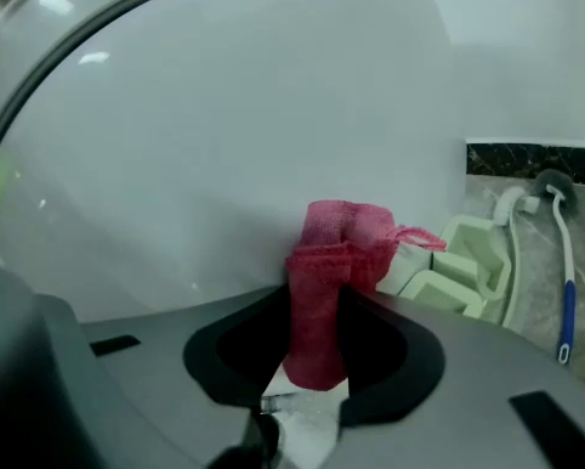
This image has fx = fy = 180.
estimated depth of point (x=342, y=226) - 10 cm
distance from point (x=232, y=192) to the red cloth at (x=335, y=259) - 6 cm
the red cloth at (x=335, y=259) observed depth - 9 cm
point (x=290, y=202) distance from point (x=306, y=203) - 1 cm
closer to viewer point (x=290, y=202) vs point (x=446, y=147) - point (x=290, y=202)
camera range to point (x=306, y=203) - 10 cm
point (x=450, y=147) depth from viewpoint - 17 cm
